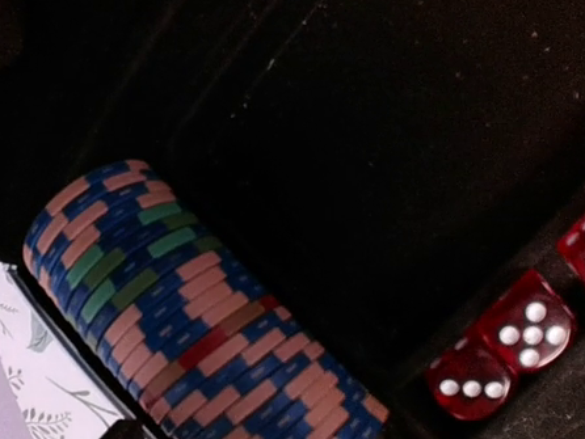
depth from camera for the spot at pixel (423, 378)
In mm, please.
Maybe 90 mm.

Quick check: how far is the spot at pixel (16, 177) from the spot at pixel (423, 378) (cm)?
About 10.0 cm, straight-line.

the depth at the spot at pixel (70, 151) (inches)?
I'd say 3.3 in.

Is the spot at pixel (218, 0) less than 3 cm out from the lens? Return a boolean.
False

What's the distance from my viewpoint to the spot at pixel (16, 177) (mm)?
Estimated at 86 mm.

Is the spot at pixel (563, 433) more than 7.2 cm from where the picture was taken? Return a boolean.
True

